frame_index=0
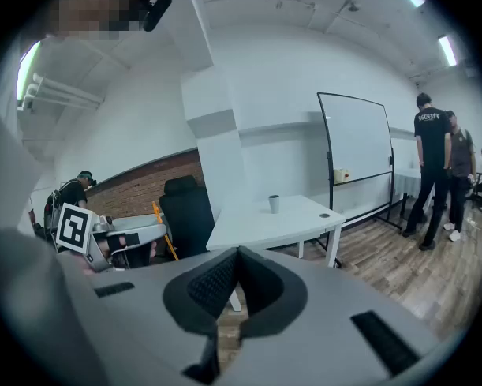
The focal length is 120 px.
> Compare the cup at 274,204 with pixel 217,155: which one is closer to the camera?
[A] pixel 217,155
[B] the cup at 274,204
B
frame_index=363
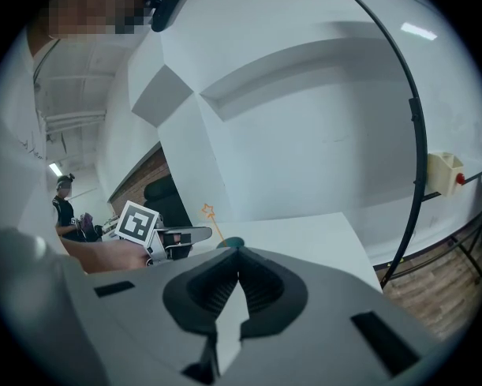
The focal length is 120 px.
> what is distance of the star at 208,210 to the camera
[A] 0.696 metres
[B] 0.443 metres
A
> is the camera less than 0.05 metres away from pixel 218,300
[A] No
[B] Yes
A
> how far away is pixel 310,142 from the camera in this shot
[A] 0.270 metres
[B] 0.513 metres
B
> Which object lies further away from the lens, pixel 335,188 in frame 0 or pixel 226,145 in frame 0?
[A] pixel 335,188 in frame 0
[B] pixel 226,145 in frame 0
A
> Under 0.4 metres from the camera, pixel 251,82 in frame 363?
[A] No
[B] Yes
A
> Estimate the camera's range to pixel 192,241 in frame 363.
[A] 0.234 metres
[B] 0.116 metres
A
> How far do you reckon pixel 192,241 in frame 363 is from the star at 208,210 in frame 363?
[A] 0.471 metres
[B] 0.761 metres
A
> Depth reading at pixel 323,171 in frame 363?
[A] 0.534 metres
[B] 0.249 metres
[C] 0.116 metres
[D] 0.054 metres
A
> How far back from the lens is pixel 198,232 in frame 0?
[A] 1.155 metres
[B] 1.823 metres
A
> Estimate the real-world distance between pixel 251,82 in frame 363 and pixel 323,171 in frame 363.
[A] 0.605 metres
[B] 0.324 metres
A
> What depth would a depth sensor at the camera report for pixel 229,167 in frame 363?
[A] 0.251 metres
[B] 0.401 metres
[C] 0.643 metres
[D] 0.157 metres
C
